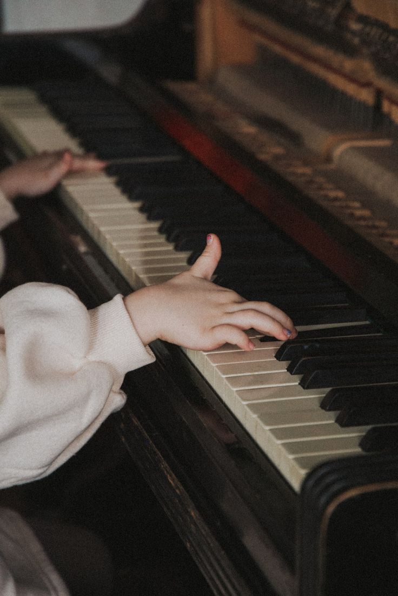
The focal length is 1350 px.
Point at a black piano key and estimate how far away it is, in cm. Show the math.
Position in the image: (295, 298)
Opposite edges: (238, 292), (346, 300)
Size in pixels = √((346 - 238)² + (300 - 292)²) = 108 px
True size ≈ 8.5 cm
Distance = focal length × true size / size in pixels = 1350 × 8.5 / 108 = 106.2 cm
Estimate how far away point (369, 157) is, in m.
1.220
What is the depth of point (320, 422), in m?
0.881
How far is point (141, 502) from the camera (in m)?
1.309
